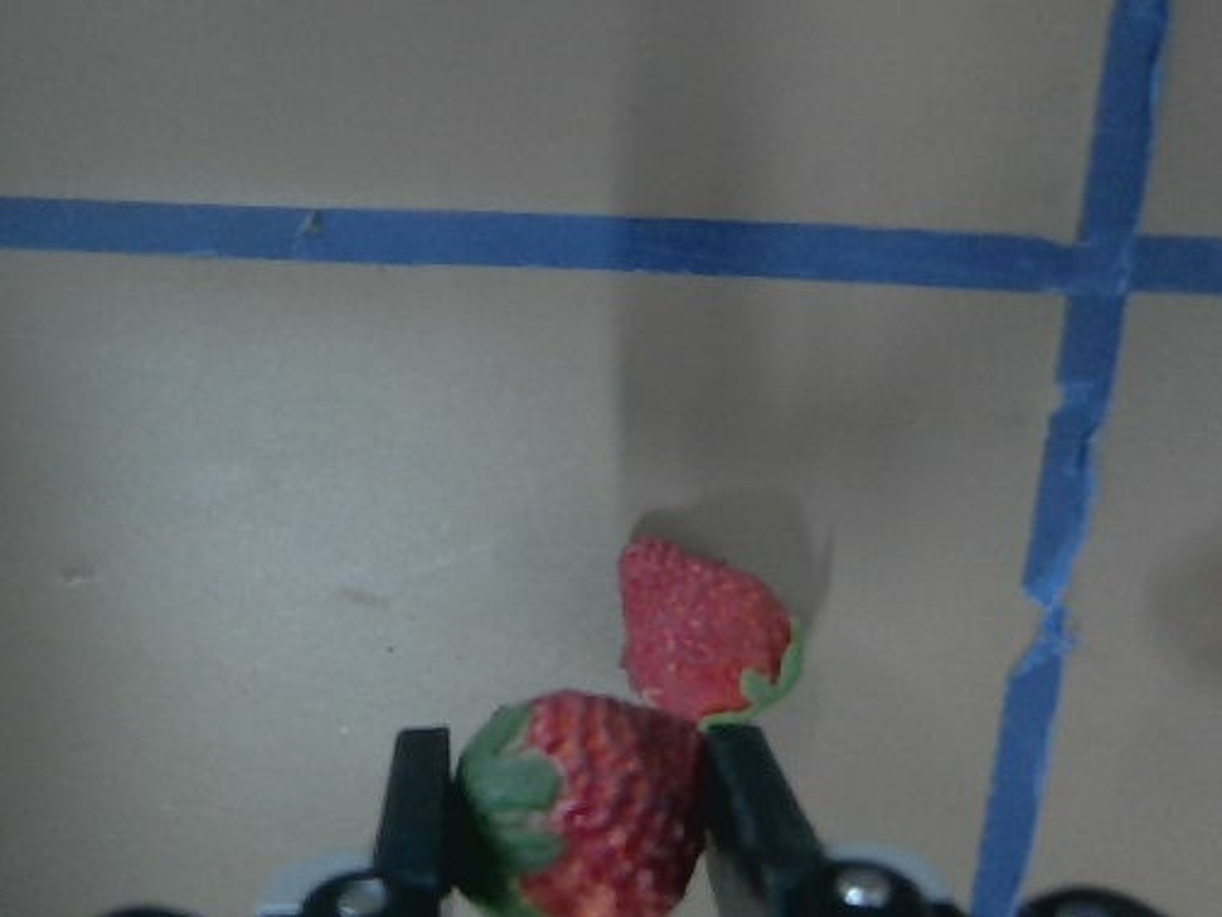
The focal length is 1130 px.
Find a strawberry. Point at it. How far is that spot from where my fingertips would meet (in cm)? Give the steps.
Where the fingertips would meet: at (579, 797), depth ≈ 16.0 cm
Strawberry: at (578, 787), depth ≈ 13.1 cm
Ahead = object depth - fingertip depth = 13.1 - 16.0 = -2.9 cm
Right of the fingertips ≈ -0.2 cm
Down from the fingertips ≈ -1.2 cm
Straight-line distance = √(ahead² + right² + down²) = √((-2.9)² + (-0.2)² + (-1.2)²) = 3.1 cm
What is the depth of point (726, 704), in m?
0.188
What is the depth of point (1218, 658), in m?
0.206
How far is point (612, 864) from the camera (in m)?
0.129
